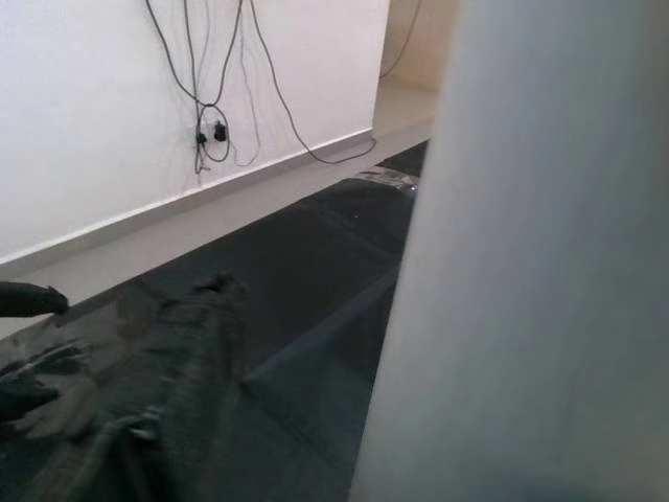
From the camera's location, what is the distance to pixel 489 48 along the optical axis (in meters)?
0.05

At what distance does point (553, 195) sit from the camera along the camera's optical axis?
45 mm

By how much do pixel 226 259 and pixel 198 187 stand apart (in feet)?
4.09

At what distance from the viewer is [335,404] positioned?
29.2 centimetres

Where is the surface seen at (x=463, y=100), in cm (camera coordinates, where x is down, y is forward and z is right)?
(-1.7, 5.0, 1.5)

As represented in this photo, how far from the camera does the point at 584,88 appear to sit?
61mm

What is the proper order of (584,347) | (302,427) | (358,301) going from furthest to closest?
(358,301)
(302,427)
(584,347)

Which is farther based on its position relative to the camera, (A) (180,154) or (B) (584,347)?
(A) (180,154)

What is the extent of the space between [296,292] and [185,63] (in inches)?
45.92

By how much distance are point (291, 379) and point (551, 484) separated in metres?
0.27

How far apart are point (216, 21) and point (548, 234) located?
4.827 feet

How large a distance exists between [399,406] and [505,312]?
1.8 centimetres

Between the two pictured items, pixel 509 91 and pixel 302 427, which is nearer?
pixel 509 91

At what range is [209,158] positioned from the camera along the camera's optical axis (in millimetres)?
1523

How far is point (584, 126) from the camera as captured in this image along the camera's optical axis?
6.1 cm

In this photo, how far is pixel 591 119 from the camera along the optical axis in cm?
6.1

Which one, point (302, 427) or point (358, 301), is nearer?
point (302, 427)

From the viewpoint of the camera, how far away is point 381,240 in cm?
45.7

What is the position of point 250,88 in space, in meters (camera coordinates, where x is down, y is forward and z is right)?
(-0.559, 1.494, -0.306)

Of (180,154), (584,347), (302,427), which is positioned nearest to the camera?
(584,347)

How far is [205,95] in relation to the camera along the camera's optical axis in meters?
1.38

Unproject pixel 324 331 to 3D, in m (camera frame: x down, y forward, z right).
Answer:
(0.068, 0.344, -0.010)

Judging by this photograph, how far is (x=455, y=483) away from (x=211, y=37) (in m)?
1.47
